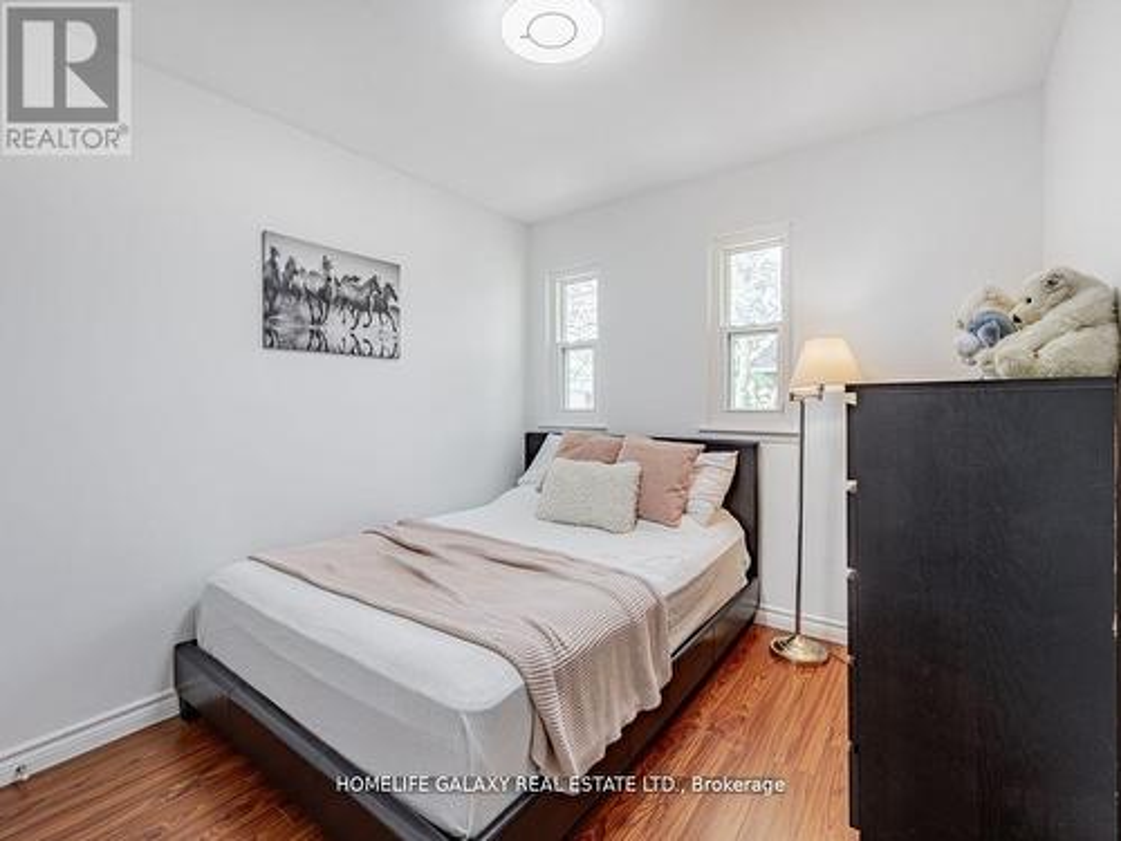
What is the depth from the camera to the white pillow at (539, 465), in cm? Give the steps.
Edge pixels: (558, 433), (525, 486)
Actual size across the view ≈ 41.1 cm
Apparent size = √((558 − 525)² + (486 − 433)²) = 62 px
Focal length ≈ 530 px
Depth = focal length × actual size / apparent size = 530 × 41.1 / 62 = 351.3 cm
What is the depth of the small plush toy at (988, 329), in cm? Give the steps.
Edge pixels: (1006, 293), (960, 359)
Actual size across the view ≈ 24.9 cm
Apparent size = √((1006 − 960)² + (359 − 293)²) = 80 px
Depth = focal length × actual size / apparent size = 530 × 24.9 / 80 = 165.0 cm
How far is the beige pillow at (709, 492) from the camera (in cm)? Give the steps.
Edge pixels: (719, 451), (700, 525)
Actual size across the view ≈ 41.1 cm
Apparent size = √((719 − 700)² + (525 − 451)²) = 76 px
Depth = focal length × actual size / apparent size = 530 × 41.1 / 76 = 286.6 cm
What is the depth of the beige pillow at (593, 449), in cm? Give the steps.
Edge pixels: (558, 443), (620, 450)
Actual size across the view ≈ 36.8 cm
Apparent size = √((620 − 558)² + (450 − 443)²) = 62 px
Depth = focal length × actual size / apparent size = 530 × 36.8 / 62 = 314.6 cm
